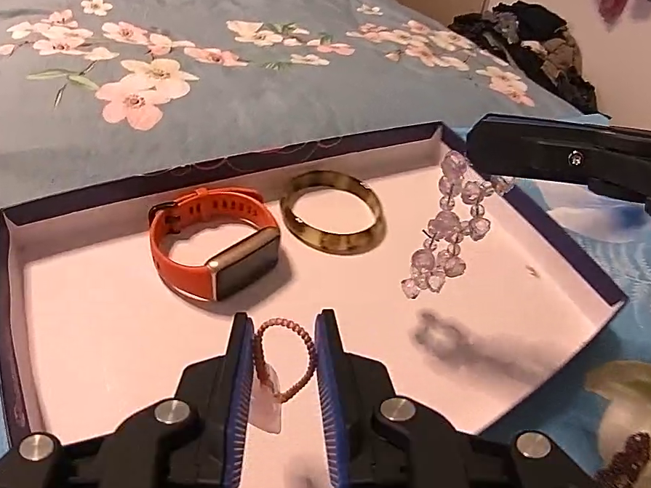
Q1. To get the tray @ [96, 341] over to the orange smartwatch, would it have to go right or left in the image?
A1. Right.

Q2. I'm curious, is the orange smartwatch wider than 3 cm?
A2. Yep.

